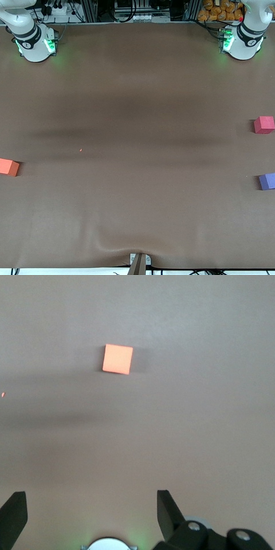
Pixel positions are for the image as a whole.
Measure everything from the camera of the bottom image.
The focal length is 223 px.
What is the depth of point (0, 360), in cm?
56.2
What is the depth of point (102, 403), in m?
0.586
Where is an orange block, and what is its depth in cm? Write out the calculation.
Position in the image: (117, 358)
Edges: (104, 357), (130, 361)
Size in the image = sqrt((130 - 104)^2 + (361 - 357)^2) = 26 px
Real size ≈ 6.1 cm
Distance = focal length * real size / size in the image = 223 * 6.1 / 26 = 52.3 cm
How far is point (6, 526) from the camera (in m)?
0.119
